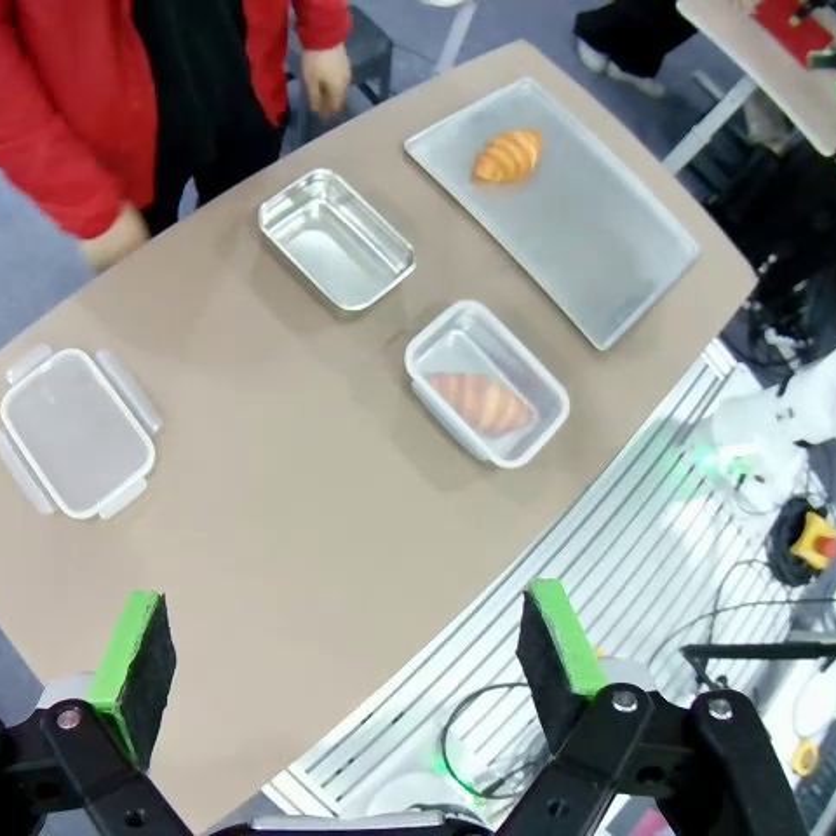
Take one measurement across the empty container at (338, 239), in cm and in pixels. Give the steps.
Actual size ≈ 18.5 cm
Edge pixels: (284, 189), (387, 291)
Apparent size = √((387 − 284)² + (291 − 189)²) = 145 px
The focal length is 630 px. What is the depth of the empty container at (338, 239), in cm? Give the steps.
Distance = focal length × actual size / apparent size = 630 × 18.5 / 145 = 80.4 cm
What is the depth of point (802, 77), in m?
1.37
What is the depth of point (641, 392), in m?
0.81
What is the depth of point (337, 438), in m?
0.73
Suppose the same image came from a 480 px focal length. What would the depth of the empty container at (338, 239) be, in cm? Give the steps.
Distance = focal length × actual size / apparent size = 480 × 18.5 / 145 = 61.2 cm
